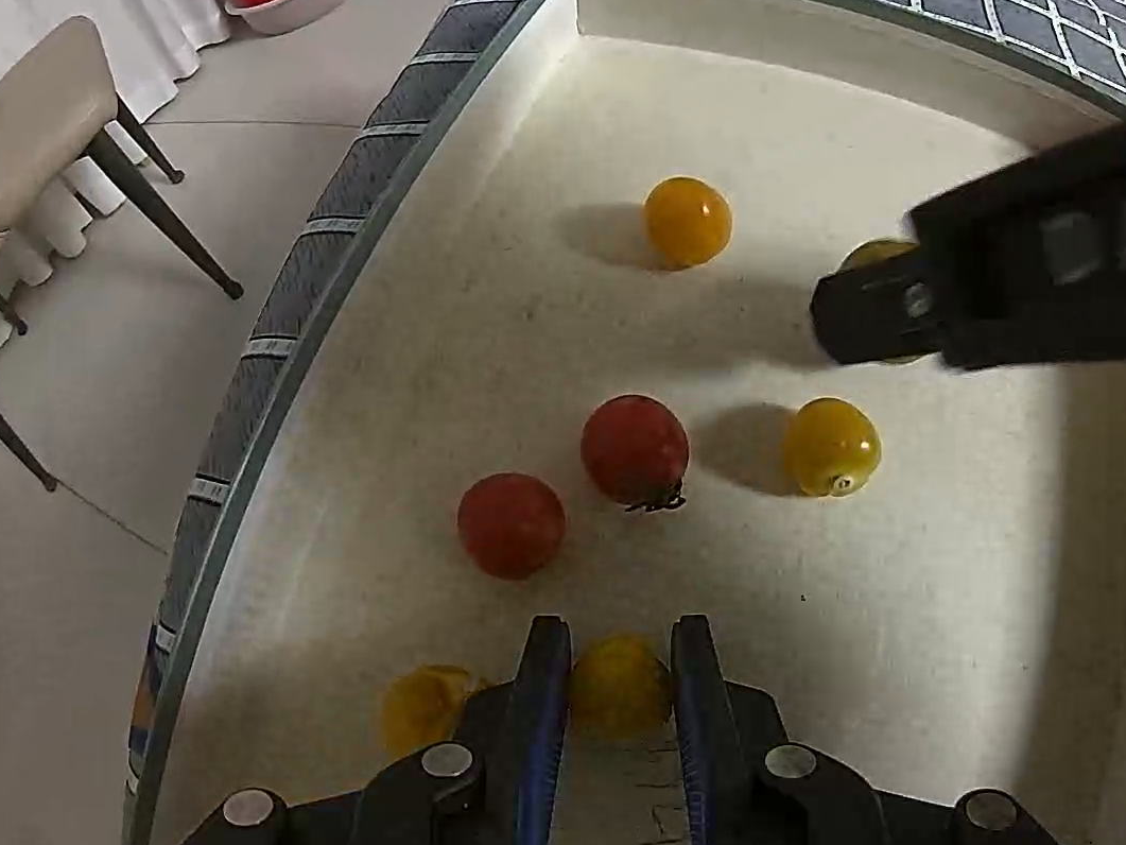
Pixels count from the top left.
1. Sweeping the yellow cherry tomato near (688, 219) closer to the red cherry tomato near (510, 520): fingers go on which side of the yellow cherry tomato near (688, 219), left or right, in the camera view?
right
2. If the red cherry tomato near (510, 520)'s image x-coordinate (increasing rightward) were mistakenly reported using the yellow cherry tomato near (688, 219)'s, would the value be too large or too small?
too large
